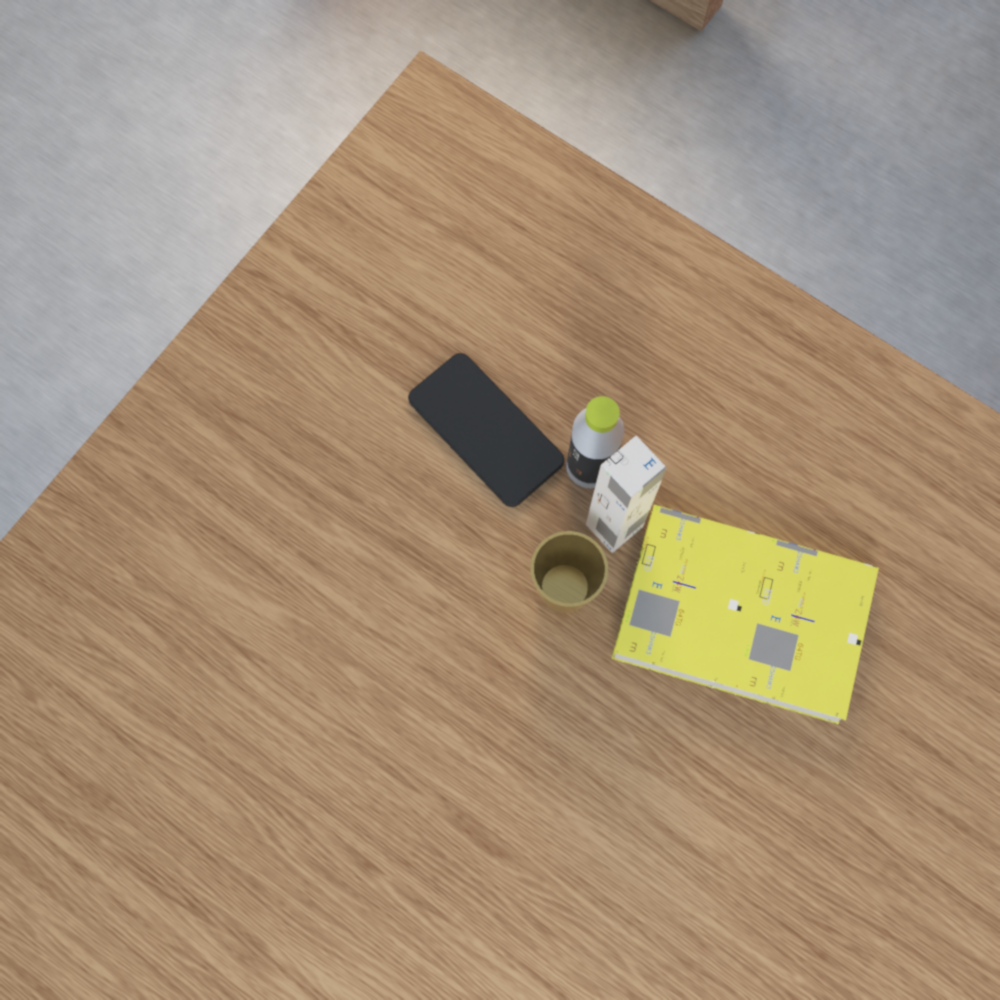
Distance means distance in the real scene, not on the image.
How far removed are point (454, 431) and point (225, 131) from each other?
51.45 inches

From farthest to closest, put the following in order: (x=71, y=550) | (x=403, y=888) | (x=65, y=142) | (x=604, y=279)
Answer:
(x=65, y=142), (x=604, y=279), (x=71, y=550), (x=403, y=888)

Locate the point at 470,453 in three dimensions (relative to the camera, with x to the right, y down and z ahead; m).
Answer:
(-0.029, -0.046, 1.355)

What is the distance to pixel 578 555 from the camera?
4.265 feet

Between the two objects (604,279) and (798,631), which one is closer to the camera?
(798,631)

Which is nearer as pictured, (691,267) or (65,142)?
(691,267)

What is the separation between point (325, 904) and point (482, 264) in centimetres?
65.3

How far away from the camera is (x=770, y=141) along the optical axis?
8.034 ft

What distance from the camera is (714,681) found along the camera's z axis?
1.27m

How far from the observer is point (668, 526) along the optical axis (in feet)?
4.31

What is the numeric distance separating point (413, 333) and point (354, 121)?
46.35 inches

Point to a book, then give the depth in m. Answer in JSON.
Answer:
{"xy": [747, 614], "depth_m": 1.290}

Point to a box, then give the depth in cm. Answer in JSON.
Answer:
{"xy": [624, 493], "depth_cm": 116.9}

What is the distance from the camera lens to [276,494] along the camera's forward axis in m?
1.35

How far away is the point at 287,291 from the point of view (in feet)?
4.64

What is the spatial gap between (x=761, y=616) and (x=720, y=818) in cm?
19.1

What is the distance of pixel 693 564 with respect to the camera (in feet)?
4.28

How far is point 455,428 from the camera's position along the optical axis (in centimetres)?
136.3

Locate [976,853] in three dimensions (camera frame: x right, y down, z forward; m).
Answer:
(0.436, 0.324, 1.256)
